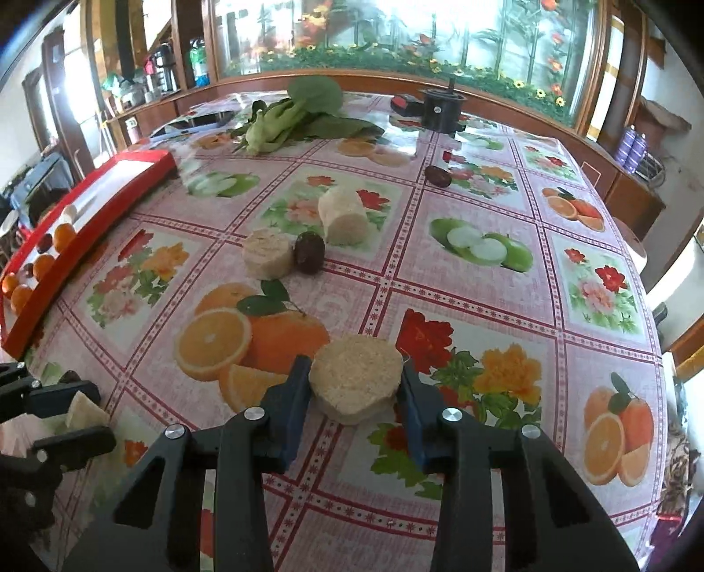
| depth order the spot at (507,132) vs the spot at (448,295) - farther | The spot at (507,132) |
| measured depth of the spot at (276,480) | 0.094 m |
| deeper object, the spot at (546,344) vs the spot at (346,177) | The spot at (346,177) |
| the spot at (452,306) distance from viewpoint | 0.149 m |
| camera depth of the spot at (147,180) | 0.212 m |
